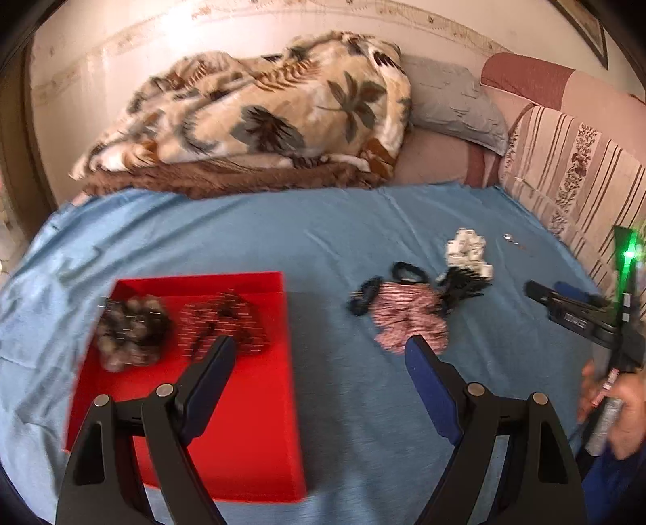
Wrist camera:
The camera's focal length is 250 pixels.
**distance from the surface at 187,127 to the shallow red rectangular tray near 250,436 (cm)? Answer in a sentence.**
The distance from the surface at 187,127 to the shallow red rectangular tray near 250,436 is 54.4 centimetres.

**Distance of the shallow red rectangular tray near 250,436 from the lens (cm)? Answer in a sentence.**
Measured from the camera, the shallow red rectangular tray near 250,436 is 17.7 centimetres away.

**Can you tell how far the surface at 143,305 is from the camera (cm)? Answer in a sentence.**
The range from the camera to the surface at 143,305 is 22.4 centimetres.

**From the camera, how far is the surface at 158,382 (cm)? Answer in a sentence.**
Looking through the camera, the surface at 158,382 is about 19.6 centimetres away.

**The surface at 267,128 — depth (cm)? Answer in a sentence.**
From the viewpoint of this photo, the surface at 267,128 is 40.9 centimetres away.

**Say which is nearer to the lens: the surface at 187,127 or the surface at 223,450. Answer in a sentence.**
Of the surface at 187,127 and the surface at 223,450, nearest the camera position is the surface at 223,450.

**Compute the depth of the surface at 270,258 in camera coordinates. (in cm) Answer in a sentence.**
The distance from the camera to the surface at 270,258 comes out to 35.0 centimetres.

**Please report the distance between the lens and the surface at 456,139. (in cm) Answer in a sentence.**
The surface at 456,139 appears at a camera distance of 53.9 centimetres.

